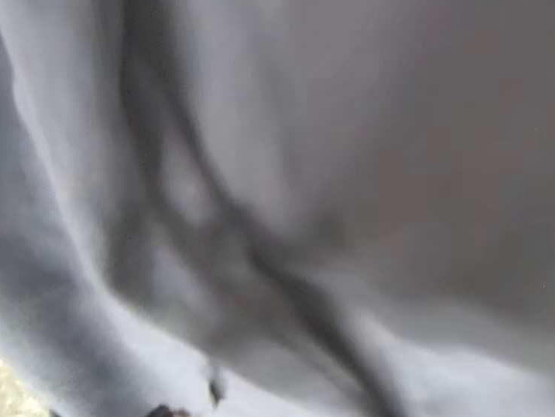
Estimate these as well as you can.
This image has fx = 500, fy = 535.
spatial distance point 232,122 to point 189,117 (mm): 9
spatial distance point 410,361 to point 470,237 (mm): 35
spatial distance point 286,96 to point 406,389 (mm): 73
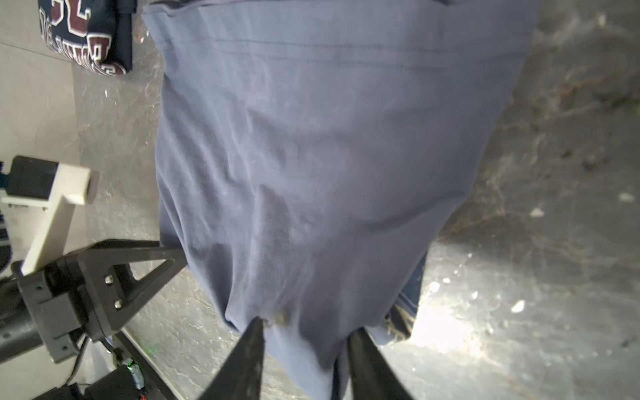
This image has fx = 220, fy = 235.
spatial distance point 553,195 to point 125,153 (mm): 443
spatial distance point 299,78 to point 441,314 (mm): 157
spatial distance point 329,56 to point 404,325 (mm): 158
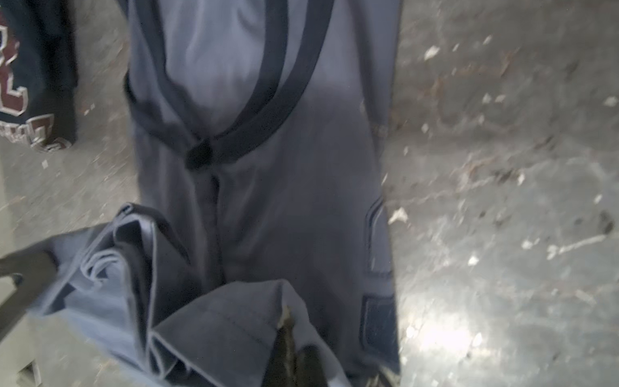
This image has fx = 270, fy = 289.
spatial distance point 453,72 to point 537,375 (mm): 163
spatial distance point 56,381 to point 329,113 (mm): 605
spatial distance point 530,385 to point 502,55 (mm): 169
